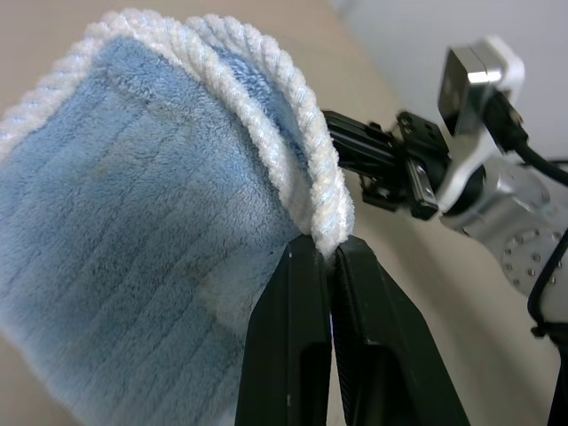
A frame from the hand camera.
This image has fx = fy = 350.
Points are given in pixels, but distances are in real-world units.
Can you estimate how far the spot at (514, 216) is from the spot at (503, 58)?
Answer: 11.0 centimeters
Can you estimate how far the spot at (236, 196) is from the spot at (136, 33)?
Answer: 6.0 centimeters
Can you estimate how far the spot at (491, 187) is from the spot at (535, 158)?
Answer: 6.5 centimeters
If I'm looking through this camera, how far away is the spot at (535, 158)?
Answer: 17.1 centimeters
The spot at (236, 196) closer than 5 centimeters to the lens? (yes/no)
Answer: no
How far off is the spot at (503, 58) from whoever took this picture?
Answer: 17.5 centimeters
